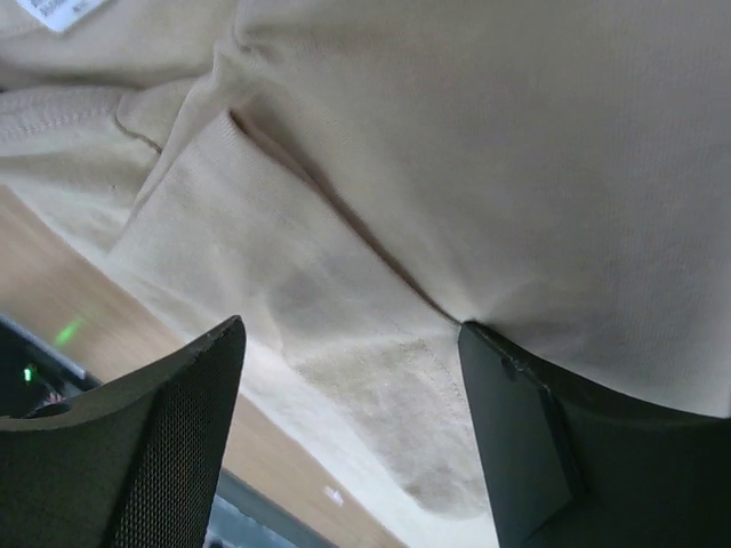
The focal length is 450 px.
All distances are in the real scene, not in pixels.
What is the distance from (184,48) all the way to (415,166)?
6.7cm

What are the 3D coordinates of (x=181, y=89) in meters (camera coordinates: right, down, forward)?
(-0.052, -0.052, 0.124)

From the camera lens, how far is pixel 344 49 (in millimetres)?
99

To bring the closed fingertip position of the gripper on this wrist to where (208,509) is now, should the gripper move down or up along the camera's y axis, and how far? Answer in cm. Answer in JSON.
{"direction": "down", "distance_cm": 4.0}

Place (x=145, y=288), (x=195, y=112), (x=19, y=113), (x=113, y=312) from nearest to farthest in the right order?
(x=195, y=112), (x=19, y=113), (x=145, y=288), (x=113, y=312)

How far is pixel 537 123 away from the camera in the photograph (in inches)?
3.72

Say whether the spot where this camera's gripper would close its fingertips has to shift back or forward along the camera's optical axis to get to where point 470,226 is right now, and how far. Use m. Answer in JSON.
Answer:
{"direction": "back", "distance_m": 0.032}

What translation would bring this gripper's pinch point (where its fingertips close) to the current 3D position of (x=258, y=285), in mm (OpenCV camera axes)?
(-36, -15, 13)

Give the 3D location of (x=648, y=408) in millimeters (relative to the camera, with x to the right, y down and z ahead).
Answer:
(49, 23, 77)

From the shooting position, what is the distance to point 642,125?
86 millimetres

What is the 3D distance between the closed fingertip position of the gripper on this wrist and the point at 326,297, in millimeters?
15

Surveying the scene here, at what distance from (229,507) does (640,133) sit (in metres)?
0.62

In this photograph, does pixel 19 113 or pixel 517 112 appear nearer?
pixel 517 112

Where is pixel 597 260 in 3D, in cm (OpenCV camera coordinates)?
(5.8, -0.4, 11.1)

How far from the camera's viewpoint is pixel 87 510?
6.3 cm

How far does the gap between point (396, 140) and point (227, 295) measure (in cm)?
9.8

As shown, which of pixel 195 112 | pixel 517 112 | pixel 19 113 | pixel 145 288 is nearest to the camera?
pixel 517 112

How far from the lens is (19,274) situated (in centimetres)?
26.0

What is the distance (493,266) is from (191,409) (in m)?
0.08

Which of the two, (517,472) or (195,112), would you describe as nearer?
(517,472)

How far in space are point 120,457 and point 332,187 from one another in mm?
84

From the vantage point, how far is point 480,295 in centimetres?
13.0

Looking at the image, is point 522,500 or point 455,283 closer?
point 522,500

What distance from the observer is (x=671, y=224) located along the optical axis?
0.10 m

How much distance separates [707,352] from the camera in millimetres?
115

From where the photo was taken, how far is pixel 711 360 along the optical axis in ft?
0.38

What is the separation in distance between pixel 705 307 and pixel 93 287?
0.855ft
